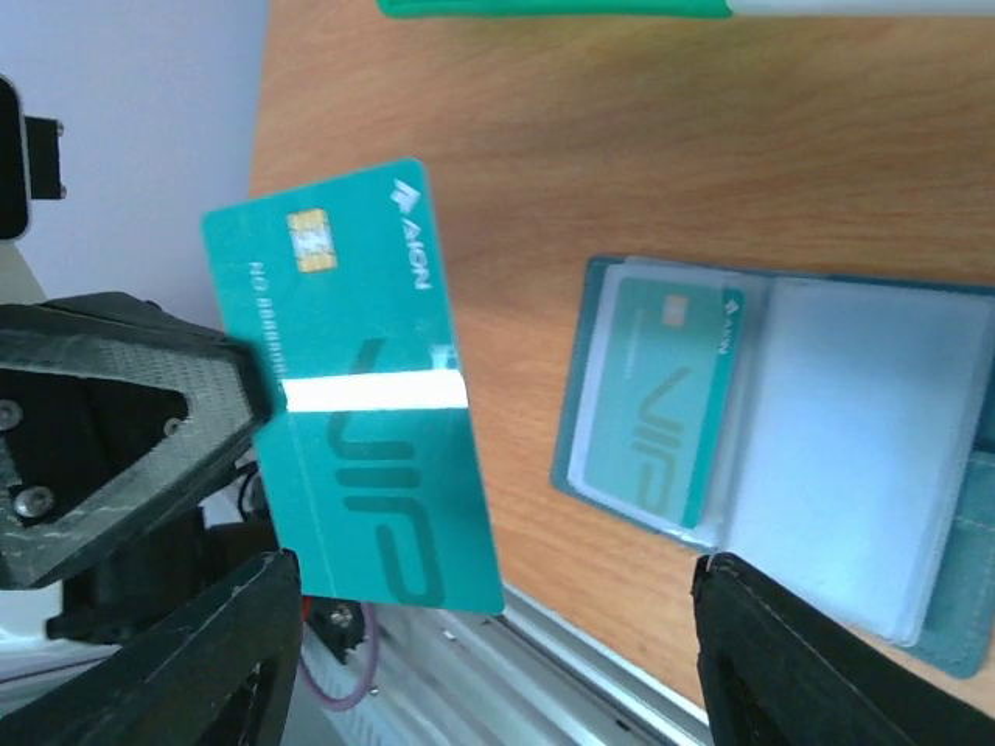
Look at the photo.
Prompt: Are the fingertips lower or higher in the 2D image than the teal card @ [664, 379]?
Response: lower

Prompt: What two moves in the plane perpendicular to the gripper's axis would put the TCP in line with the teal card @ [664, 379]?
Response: 2.4 in right, then 1.1 in down

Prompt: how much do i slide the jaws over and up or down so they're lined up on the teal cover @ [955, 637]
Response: 4.7 in right, then 2.4 in down

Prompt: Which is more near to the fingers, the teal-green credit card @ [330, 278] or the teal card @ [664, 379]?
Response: the teal-green credit card

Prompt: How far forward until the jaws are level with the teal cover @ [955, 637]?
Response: about 1.7 in

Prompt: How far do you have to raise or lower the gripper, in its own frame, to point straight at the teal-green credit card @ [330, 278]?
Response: 1.5 in up

